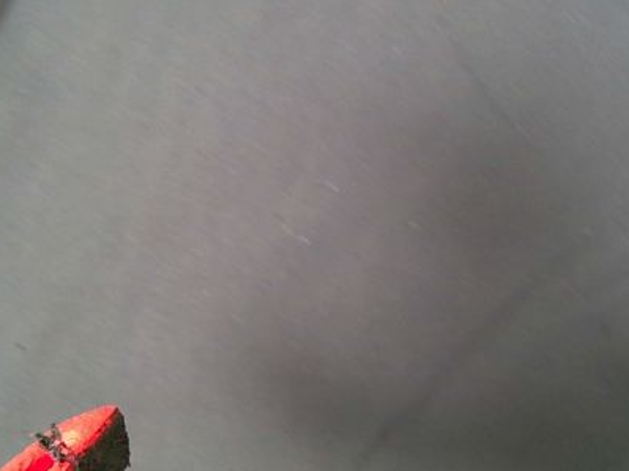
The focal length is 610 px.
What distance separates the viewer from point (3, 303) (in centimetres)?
18.8

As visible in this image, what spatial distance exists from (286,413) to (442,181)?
0.285ft

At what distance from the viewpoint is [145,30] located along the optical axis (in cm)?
16.6

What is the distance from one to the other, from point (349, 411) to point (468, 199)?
0.076m

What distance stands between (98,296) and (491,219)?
11.7 centimetres

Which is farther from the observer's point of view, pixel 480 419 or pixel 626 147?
pixel 480 419

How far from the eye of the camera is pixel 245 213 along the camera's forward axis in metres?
0.175

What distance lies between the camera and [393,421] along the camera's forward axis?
18.8 cm

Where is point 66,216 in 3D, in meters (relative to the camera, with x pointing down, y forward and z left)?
(-0.005, 0.180, 0.070)

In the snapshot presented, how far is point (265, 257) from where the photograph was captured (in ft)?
0.584

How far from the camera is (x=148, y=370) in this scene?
0.190 m

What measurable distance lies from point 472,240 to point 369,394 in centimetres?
5.8

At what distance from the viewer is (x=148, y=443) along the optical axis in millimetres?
196

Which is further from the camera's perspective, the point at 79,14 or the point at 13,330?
the point at 13,330

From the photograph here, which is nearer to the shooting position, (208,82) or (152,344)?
(208,82)

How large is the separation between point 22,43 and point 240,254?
0.080 metres

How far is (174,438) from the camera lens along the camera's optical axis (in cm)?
19.5

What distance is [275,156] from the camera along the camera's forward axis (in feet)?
0.560

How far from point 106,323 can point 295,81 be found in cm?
9.2

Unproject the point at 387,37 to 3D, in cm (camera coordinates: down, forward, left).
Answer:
(-5.2, 16.0, -1.9)

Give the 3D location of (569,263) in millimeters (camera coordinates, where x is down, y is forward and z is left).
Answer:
(8, 170, -74)
